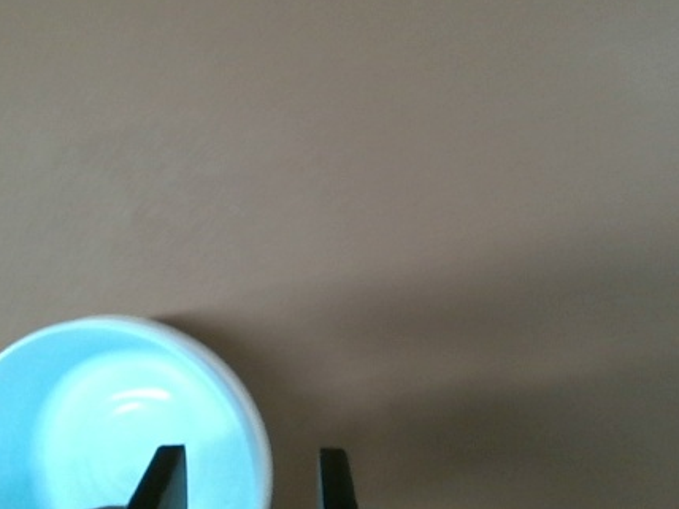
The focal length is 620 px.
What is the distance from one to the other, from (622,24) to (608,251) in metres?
0.098

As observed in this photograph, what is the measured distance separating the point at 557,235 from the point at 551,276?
0.059 feet

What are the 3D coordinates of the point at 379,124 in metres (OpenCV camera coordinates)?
(0.017, -0.057, 0.272)

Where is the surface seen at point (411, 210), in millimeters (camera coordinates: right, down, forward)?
(31, -19, 272)

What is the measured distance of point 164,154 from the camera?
271mm

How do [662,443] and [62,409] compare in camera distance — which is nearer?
[62,409]

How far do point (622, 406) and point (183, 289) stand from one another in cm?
19.9

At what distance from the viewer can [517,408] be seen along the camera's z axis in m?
0.273

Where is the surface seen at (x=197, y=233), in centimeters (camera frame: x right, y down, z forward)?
(-6.4, -0.9, 27.1)

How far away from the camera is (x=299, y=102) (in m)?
0.272

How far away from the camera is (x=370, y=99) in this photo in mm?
272

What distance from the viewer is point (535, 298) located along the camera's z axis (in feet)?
0.895

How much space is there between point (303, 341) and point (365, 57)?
0.128 meters

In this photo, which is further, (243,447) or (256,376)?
(256,376)

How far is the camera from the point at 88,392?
0.253m

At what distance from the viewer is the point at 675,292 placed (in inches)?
10.77

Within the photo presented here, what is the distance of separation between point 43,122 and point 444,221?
0.186 meters

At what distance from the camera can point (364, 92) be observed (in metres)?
0.272

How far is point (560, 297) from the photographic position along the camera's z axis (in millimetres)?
273

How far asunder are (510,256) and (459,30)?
3.97 inches

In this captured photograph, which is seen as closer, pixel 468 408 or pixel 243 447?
pixel 243 447
